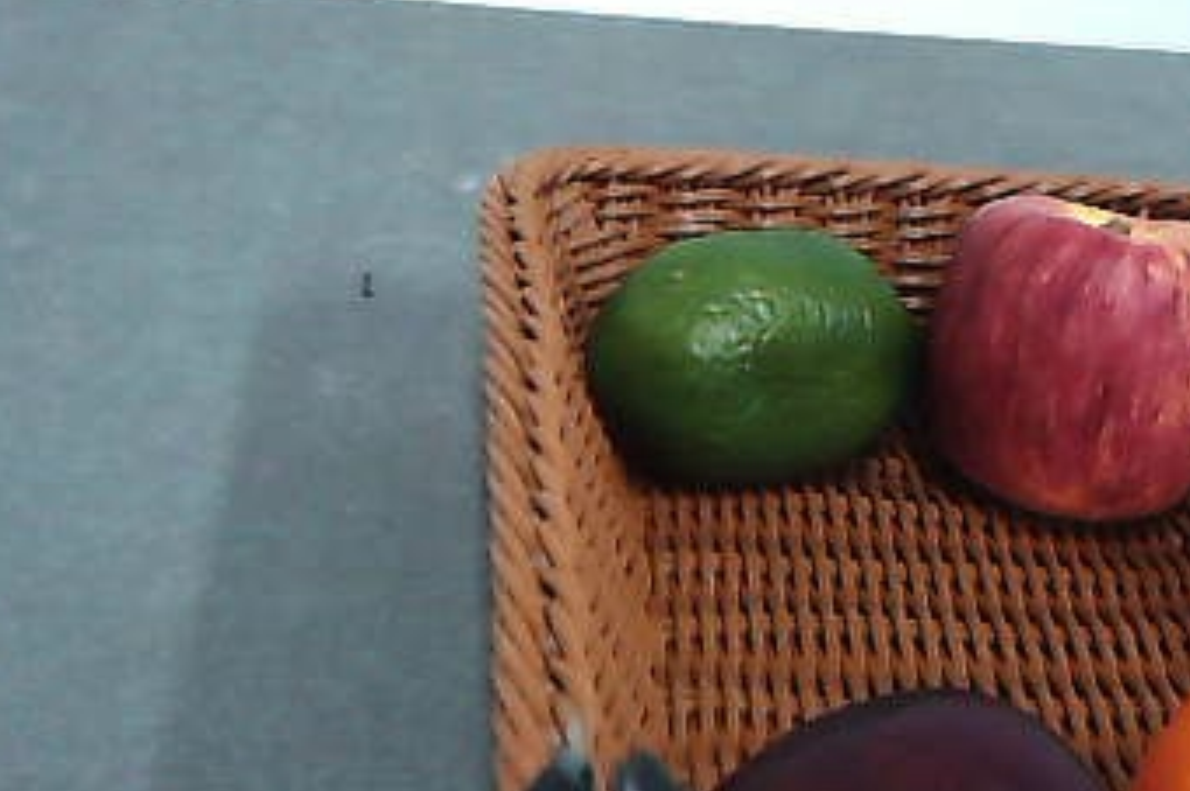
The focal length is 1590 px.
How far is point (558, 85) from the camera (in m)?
0.64
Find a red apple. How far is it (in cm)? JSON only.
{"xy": [1097, 330], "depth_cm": 33.4}
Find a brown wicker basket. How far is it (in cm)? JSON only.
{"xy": [677, 621], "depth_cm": 32.7}
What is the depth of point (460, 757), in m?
0.30
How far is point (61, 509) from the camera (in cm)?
36.1
